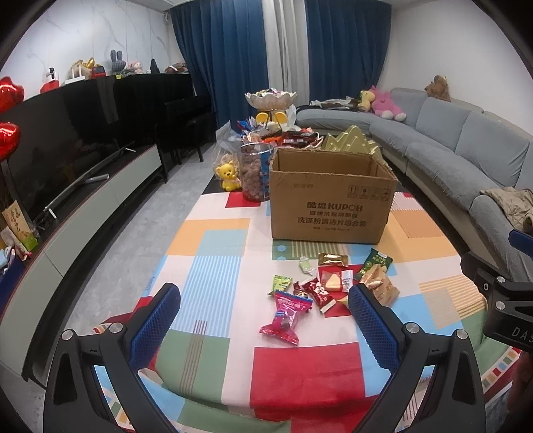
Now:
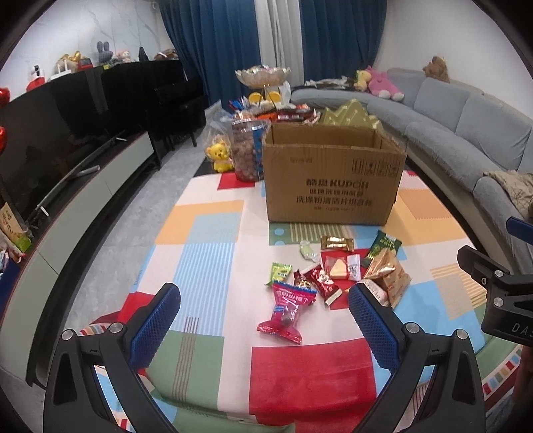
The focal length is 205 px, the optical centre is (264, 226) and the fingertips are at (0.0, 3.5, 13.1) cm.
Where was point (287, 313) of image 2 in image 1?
[287, 318]
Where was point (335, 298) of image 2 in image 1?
[329, 307]
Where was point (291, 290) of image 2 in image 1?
[291, 299]
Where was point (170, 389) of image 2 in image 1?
[178, 384]
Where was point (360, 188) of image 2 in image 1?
[355, 210]
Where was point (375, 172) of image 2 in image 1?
[369, 196]
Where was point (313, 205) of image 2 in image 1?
[312, 225]
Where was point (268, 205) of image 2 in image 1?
[273, 223]
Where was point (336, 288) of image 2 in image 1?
[331, 299]
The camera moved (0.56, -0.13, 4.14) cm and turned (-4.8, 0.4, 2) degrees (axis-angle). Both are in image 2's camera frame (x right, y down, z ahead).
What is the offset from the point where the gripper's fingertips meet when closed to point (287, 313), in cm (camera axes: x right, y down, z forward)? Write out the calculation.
Same point in image 1: (287, 318)
Lens distortion: too large to triangulate
Depth ≈ 22.9 cm
Right of the camera ≈ 2.8 cm
Down from the camera ≈ 10.5 cm
From the fingertips = (right, down, depth) - fingertips = (2.8, 10.5, 22.9) - (0.0, 3.5, 13.1) = (2.8, 7.0, 9.8) cm
If I closed now, would that point be between the fingertips? no
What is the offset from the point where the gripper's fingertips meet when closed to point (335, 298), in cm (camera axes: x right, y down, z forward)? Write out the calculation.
Same point in image 1: (329, 307)
Lens distortion: too large to triangulate
Depth ≈ 25.8 cm
Right of the camera ≈ 9.8 cm
Down from the camera ≈ 9.9 cm
From the fingertips = (right, down, depth) - fingertips = (9.8, 9.9, 25.8) - (0.0, 3.5, 13.1) = (9.8, 6.4, 12.7) cm
If I closed now, would that point be between the fingertips? no
